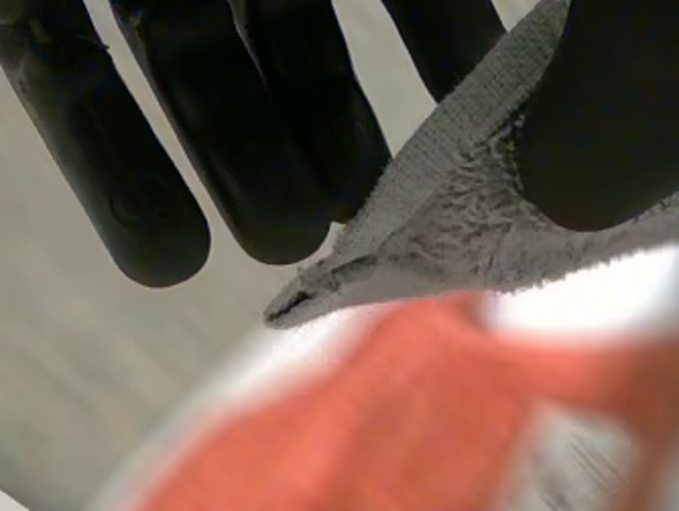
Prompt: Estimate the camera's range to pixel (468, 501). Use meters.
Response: Pixel (468, 501) sits about 0.277 m away.

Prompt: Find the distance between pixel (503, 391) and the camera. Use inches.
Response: It's about 12.2 in away.

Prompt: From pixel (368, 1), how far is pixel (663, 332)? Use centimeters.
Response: Somewhere around 41.7 cm.

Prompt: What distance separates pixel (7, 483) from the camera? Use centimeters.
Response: About 62.7 cm.

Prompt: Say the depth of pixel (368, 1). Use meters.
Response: It's 0.627 m away.

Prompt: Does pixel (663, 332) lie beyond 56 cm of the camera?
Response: no

